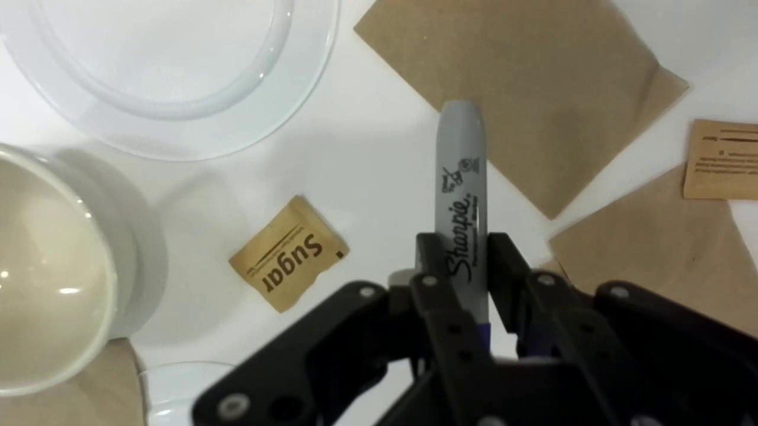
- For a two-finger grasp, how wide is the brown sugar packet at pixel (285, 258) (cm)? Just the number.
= 6.1
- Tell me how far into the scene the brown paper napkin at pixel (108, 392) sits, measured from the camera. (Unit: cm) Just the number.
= 28.3
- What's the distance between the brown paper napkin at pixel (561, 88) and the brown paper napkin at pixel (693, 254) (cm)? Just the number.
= 14.0
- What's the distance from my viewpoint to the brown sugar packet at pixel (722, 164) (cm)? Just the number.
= 26.4
